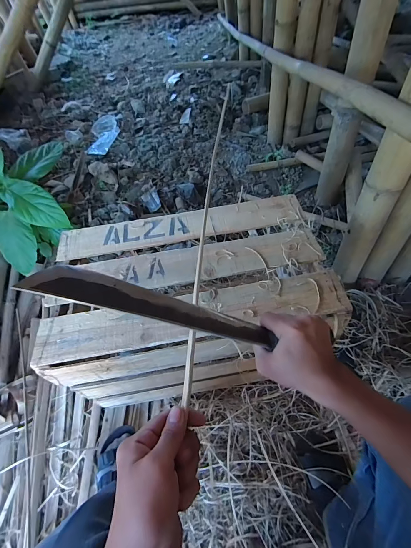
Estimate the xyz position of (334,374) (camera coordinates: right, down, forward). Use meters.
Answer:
(0.147, 0.114, 0.313)

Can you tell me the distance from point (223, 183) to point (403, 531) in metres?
1.300

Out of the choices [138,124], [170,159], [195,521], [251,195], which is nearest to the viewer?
[195,521]

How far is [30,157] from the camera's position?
934mm

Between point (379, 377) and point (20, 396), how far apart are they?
3.100 feet

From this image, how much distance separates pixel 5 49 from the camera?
1168 mm

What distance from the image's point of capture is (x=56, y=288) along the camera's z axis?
247 mm

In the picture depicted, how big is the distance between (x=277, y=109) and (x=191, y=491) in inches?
61.33

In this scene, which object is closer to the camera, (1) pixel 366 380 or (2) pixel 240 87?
(1) pixel 366 380

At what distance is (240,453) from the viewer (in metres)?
0.666

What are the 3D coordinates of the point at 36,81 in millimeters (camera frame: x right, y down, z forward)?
(-1236, -1407, 2025)

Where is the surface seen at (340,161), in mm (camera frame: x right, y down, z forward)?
(526, -437, 1074)

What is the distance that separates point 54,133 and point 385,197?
71.99 inches

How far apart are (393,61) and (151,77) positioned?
1.854 meters

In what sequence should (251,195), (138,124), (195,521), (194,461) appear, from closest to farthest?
(194,461)
(195,521)
(251,195)
(138,124)

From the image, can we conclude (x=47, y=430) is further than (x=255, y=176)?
No

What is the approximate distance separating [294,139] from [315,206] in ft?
1.470

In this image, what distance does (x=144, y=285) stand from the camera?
1.881ft

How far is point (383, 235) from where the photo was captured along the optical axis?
30.21 inches

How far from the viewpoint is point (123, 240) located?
65.6 centimetres

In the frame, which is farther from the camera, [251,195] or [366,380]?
[251,195]

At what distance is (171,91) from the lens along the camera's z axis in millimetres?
1986

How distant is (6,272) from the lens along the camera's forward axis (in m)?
1.002
